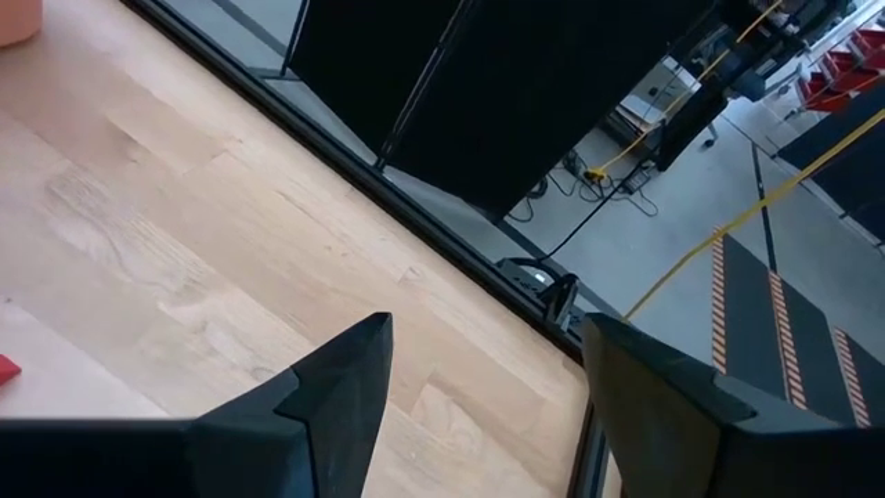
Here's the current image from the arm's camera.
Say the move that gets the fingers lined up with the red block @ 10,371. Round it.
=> 0.25 metres left and 0.09 metres down
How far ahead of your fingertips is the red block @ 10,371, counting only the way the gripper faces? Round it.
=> 0.11 metres
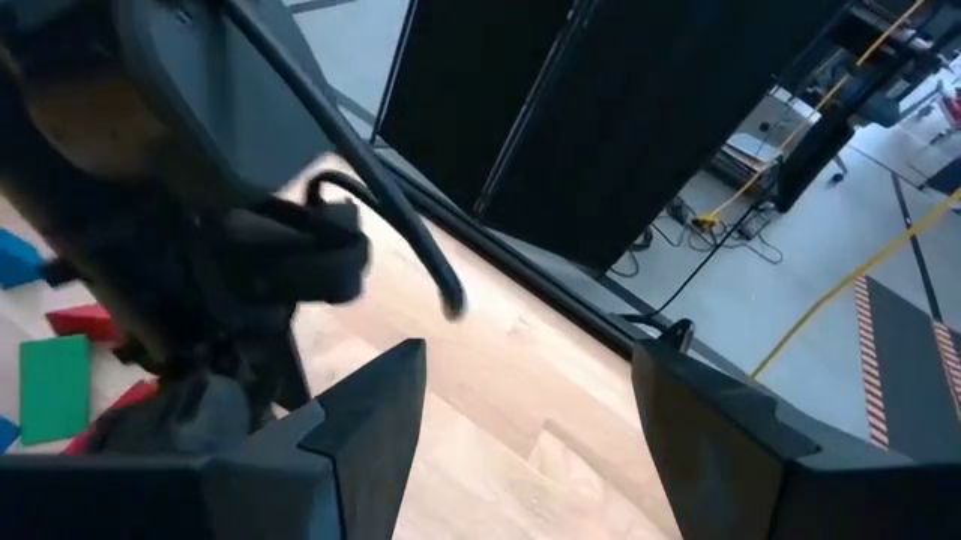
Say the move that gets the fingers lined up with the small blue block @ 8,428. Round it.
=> 0.28 metres left and 0.12 metres down
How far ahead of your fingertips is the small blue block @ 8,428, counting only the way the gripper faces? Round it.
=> 0.13 metres
